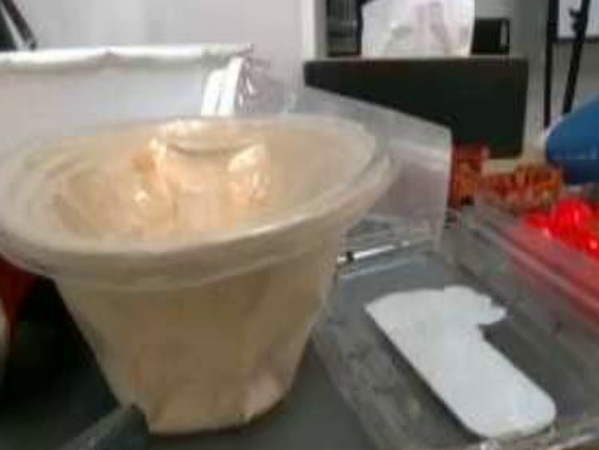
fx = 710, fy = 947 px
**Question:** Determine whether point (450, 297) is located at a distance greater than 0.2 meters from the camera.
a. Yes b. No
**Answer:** a

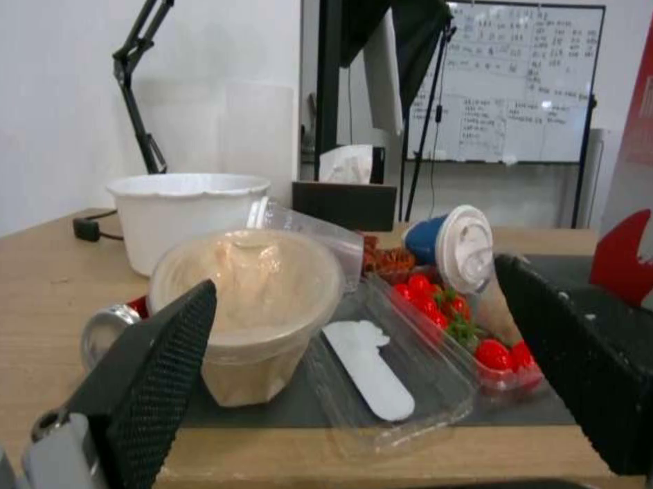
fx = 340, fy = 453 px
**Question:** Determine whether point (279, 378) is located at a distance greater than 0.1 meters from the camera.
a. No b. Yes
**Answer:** b

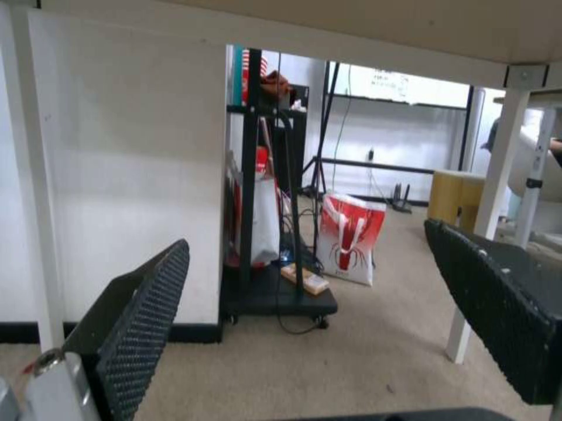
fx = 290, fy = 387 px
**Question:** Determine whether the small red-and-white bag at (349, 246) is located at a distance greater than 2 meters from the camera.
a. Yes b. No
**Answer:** b

